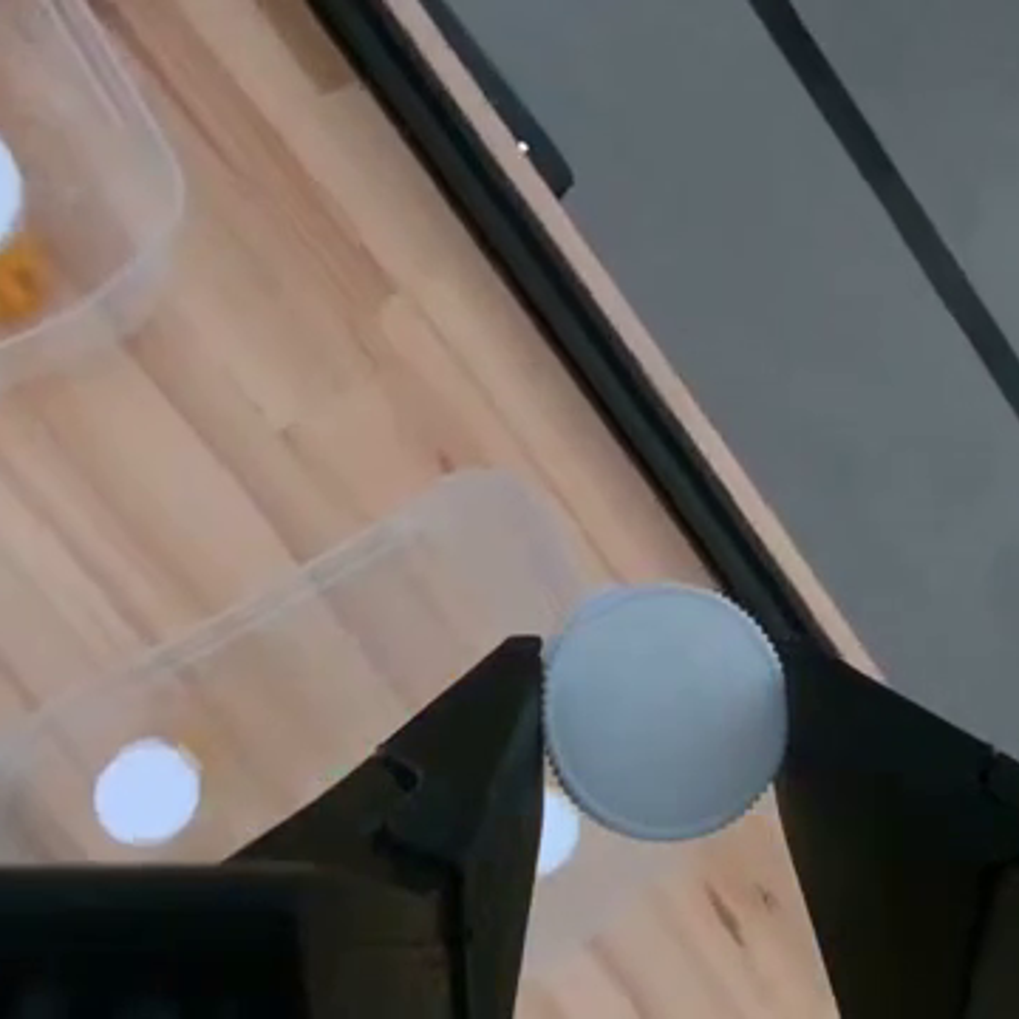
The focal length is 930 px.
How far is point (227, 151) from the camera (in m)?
0.34
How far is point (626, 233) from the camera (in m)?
1.29
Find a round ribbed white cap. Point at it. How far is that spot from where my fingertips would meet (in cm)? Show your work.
Where the fingertips would meet: pixel (674, 674), depth ≈ 10.9 cm
Round ribbed white cap: pixel (663, 717), depth ≈ 9.7 cm
Forward = object depth - fingertip depth = 9.7 - 10.9 = -1.2 cm
Right of the fingertips ≈ -0.2 cm
Down from the fingertips ≈ 0.2 cm
Distance = √(forward² + right² + down²) = √((-1.2)² + (-0.2)² + 0.2²) = 1.2 cm
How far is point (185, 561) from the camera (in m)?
0.32
